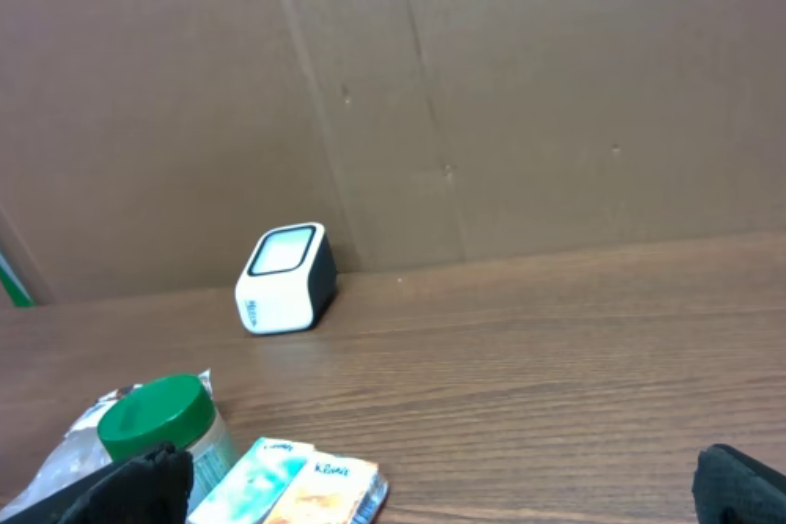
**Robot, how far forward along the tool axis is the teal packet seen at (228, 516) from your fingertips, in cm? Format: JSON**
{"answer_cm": 14.8}

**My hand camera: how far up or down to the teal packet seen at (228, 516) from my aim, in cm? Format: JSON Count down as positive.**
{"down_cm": 18.8}

